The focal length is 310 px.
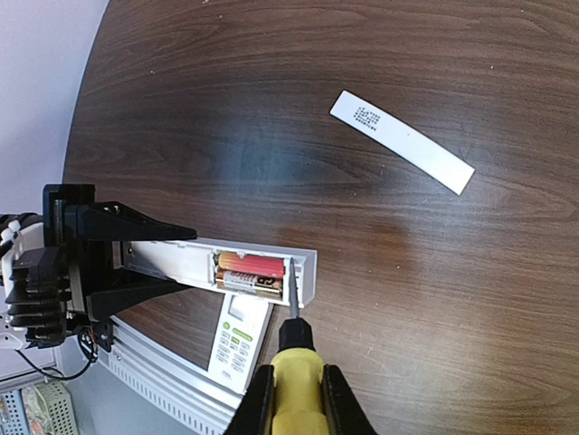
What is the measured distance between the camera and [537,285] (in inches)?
8.66

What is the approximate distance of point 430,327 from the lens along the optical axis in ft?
0.858

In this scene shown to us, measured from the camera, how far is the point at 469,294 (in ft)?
0.814

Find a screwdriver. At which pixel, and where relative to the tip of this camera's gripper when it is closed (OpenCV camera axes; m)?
(291, 358), offset (-0.002, -0.008, 0.000)

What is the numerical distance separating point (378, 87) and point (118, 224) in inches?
10.32

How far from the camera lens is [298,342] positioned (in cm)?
10.1

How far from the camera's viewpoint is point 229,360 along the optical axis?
33.2cm

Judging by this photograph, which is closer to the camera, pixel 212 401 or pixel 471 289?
pixel 471 289

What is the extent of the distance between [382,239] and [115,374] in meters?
0.529

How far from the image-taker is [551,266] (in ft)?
0.705

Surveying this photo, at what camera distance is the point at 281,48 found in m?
0.328

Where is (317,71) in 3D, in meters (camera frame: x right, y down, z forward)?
(0.026, -0.157, 0.310)

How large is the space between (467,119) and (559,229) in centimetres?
13.9

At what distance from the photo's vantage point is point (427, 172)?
26.4 centimetres

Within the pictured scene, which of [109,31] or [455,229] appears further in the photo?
[109,31]

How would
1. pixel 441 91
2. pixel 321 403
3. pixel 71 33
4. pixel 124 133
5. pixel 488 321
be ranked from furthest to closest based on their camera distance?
pixel 71 33, pixel 124 133, pixel 441 91, pixel 488 321, pixel 321 403

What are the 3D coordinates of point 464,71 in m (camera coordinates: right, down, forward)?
(0.169, -0.143, 0.249)

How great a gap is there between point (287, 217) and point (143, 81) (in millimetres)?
342
